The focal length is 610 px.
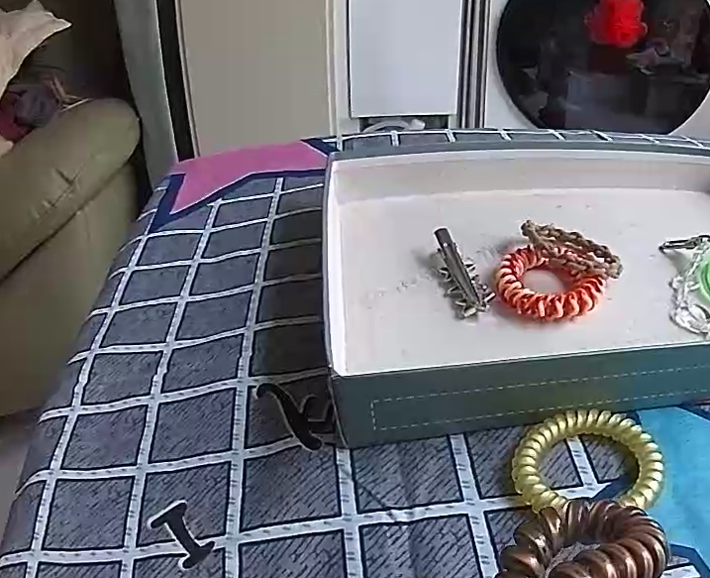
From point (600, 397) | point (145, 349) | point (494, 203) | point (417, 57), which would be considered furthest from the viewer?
point (417, 57)

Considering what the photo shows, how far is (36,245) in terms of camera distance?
823mm

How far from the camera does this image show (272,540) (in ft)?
0.640

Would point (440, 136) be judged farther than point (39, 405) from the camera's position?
No

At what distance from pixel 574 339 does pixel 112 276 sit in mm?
274

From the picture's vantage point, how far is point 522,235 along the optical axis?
1.115ft

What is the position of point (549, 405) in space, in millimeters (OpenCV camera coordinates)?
(72, 43, 216)

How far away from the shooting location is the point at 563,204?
0.372 meters

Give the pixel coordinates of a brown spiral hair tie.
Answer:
[582, 561]

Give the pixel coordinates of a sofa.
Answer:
(17, 196)

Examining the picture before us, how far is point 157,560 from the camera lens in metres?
0.196

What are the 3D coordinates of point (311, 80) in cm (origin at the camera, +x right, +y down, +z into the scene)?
(-9.2, -36.7, 103.9)

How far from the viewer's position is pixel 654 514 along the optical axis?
7.11 inches

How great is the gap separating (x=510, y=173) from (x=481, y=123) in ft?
2.879

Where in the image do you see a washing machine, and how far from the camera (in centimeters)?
[612, 27], 116.7 centimeters

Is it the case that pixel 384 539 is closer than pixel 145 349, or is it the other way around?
pixel 384 539

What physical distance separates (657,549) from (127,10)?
1.154 metres

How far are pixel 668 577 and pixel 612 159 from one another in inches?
11.72

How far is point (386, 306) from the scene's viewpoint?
0.292 meters

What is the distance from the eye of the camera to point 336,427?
233 mm
